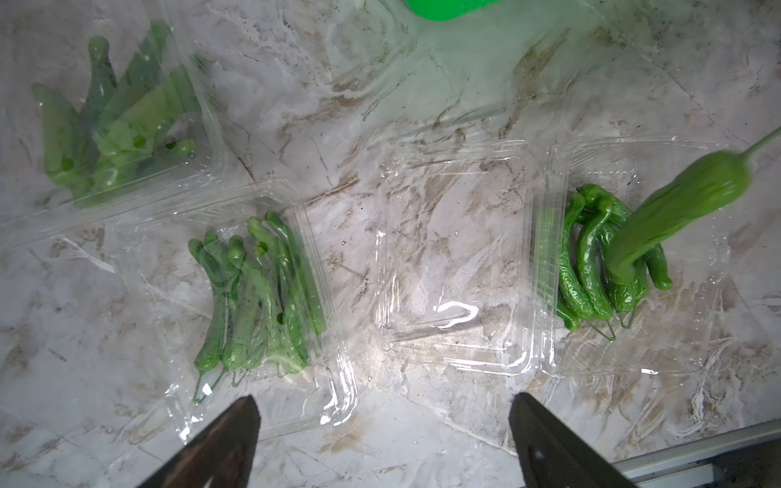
1. Lateral offset direction of the container near (310, 399) relative to the TCP: left or right?
A: right B: left
B
2. Quick check: fingertips to the container near (310, 399), along the approach axis, how far?
A: 5.7 centimeters B: 23.5 centimeters C: 11.5 centimeters
C
